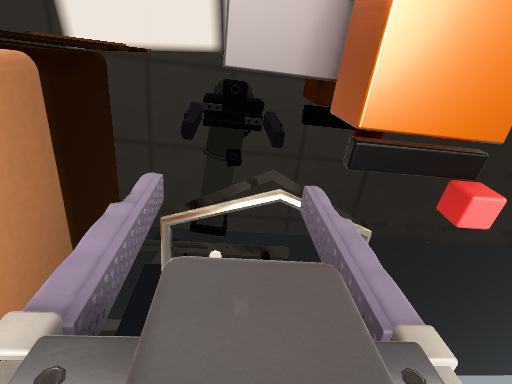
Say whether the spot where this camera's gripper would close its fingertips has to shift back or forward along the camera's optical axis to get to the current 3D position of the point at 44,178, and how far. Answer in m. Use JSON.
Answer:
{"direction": "forward", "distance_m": 0.034}

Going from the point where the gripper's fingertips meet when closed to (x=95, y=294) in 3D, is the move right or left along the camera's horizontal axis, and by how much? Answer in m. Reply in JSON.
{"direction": "left", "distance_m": 0.033}

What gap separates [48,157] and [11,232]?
0.058 metres

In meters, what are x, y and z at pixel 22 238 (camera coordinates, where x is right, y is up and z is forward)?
(-0.151, -0.030, 0.184)

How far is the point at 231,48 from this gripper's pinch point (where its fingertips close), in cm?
9.7

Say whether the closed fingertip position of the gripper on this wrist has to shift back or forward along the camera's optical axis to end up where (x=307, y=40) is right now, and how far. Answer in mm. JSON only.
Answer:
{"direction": "forward", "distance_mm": 21}

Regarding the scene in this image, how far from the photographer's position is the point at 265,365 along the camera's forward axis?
33 millimetres

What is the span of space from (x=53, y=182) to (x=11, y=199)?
0.043m

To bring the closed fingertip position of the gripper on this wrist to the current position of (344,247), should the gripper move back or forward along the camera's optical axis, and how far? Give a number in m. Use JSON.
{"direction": "back", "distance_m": 0.053}

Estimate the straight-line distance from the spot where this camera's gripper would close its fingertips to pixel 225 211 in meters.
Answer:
0.062

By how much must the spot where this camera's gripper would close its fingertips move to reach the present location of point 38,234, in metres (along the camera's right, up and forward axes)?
(-0.140, -0.030, 0.032)

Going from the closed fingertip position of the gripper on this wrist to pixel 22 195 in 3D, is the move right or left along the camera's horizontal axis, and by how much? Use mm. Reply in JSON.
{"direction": "left", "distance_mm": 136}

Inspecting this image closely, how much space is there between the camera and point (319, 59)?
19.5cm

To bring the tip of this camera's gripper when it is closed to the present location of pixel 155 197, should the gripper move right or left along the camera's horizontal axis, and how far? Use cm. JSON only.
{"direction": "left", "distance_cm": 3.9}

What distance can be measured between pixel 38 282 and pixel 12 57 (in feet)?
0.490

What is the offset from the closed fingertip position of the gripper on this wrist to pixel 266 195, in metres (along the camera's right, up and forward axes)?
(0.021, -0.002, 0.052)

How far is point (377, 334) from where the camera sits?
0.083 metres

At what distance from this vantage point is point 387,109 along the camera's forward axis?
151 mm

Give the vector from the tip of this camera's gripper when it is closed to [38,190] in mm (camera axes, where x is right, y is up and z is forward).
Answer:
(-137, 1, 29)

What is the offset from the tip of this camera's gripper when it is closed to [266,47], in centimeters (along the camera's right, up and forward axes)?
(2.0, 9.6, 2.1)
